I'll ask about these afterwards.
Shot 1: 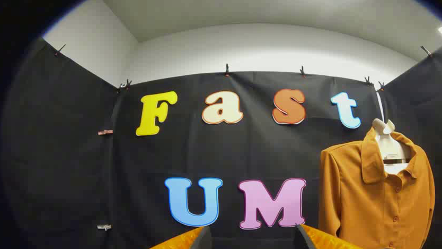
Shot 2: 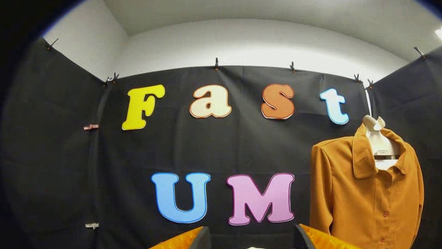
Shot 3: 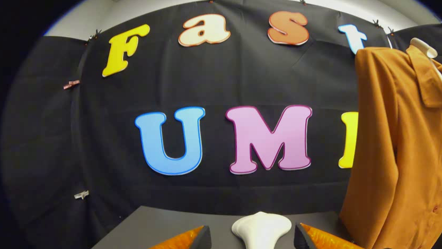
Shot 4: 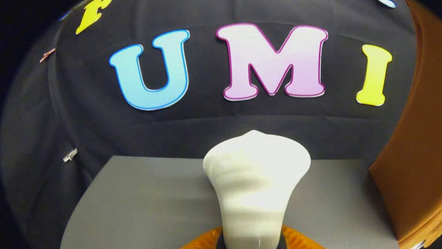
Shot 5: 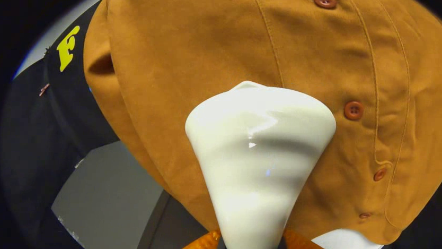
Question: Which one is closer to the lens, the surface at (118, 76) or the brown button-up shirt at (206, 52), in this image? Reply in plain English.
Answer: I'd say the brown button-up shirt at (206, 52).

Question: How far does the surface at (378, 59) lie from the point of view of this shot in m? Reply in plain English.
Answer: Around 0.077 meters.

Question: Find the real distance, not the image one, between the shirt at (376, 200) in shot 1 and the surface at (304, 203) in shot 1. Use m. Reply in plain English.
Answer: Close to 0.568 meters.

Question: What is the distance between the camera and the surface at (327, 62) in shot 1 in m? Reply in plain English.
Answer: Its depth is about 1.130 meters.

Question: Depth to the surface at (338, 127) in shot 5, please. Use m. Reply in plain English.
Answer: It's about 0.106 meters away.

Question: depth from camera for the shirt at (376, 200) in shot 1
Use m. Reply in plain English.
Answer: The depth is 0.253 meters.

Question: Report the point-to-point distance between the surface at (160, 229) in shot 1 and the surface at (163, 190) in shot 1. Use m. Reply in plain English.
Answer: My estimate is 0.278 meters.

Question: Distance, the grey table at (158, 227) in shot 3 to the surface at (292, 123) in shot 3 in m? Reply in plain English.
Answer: It's about 0.652 meters.

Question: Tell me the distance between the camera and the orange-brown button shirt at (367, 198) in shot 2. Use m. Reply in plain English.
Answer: Somewhere near 0.275 meters.

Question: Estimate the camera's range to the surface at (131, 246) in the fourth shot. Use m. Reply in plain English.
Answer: I'd say 0.160 meters.

